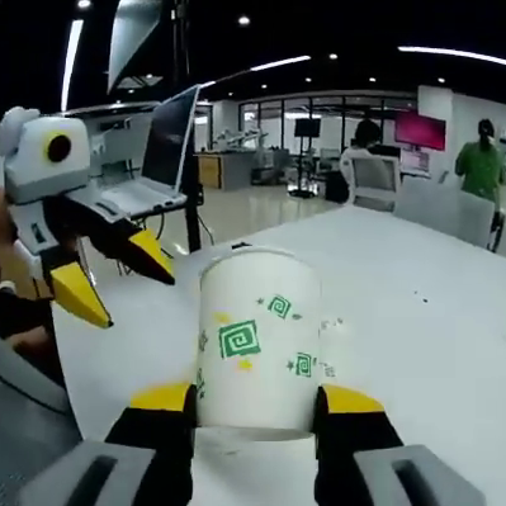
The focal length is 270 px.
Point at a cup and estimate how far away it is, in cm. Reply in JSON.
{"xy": [259, 312], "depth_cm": 10.9}
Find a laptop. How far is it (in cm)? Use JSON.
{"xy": [141, 194], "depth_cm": 59.7}
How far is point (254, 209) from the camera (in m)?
3.664
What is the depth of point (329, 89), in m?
4.702
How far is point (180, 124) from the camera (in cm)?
50.3
